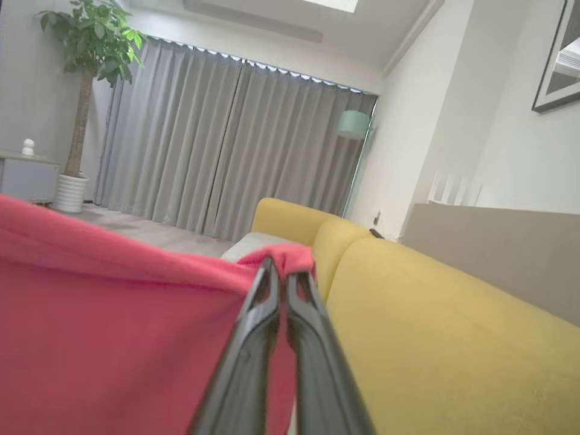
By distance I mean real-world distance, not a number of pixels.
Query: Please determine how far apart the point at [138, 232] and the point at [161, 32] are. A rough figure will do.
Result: About 2.3 m, straight-line.
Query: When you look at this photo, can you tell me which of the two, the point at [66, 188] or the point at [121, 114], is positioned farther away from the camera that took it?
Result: The point at [121, 114] is the farther one.
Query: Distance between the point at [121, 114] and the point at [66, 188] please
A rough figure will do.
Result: Roughly 1.2 m in a straight line.
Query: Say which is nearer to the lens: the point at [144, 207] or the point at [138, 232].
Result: Pretty sure it's the point at [138, 232].
